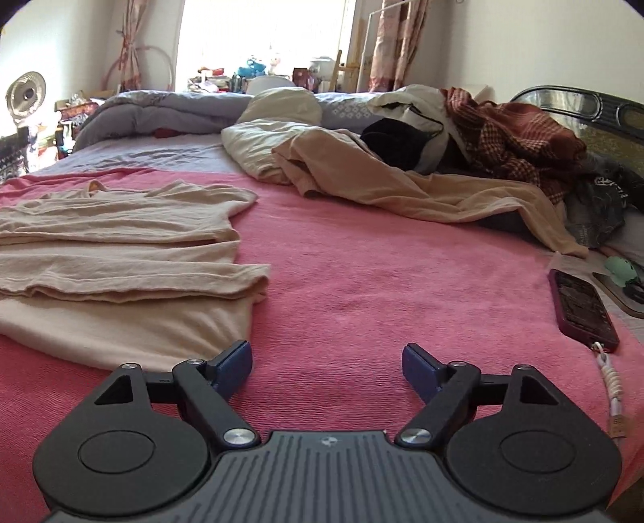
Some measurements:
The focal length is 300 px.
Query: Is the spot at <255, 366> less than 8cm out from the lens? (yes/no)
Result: no
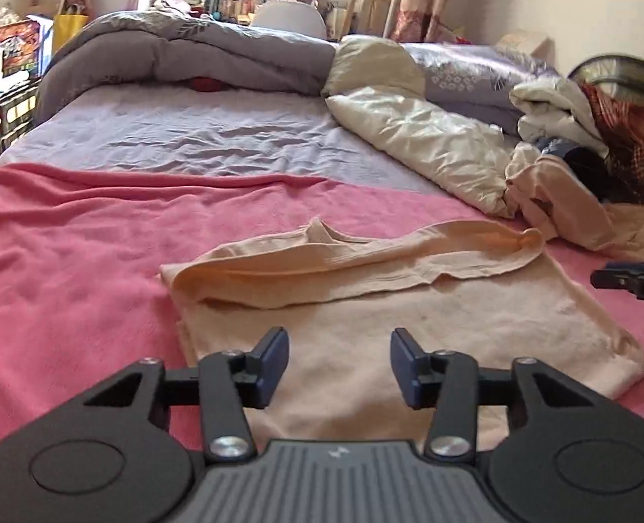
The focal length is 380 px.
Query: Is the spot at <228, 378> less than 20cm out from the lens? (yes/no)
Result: yes
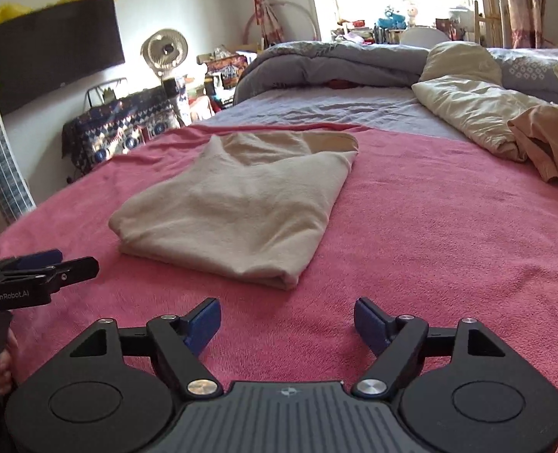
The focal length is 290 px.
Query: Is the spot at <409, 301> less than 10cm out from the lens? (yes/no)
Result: no
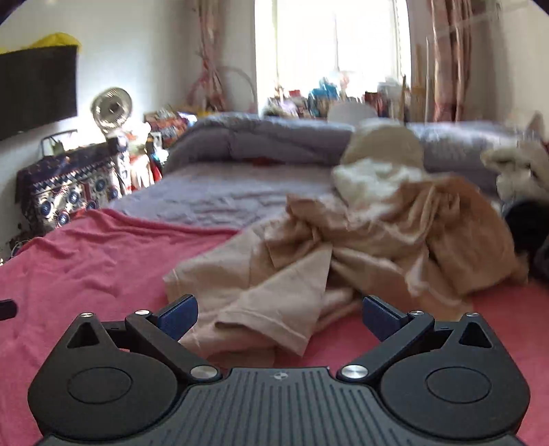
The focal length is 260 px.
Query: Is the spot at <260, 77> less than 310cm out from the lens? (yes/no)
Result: yes
